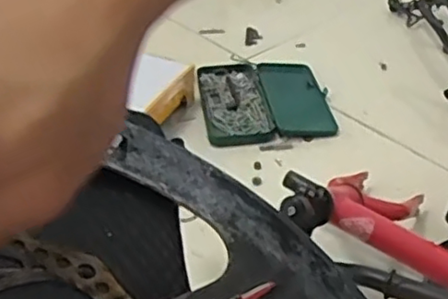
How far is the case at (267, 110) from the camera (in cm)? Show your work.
Endpoints: (201, 106), (326, 95)
Actual span ≈ 25.1 cm
Span in the image = sqrt((326 - 201)^2 + (106 - 95)^2) = 125 px
Focal length ≈ 640 px
Depth = focal length * actual span / span in the image = 640 * 25.1 / 125 = 128.5 cm
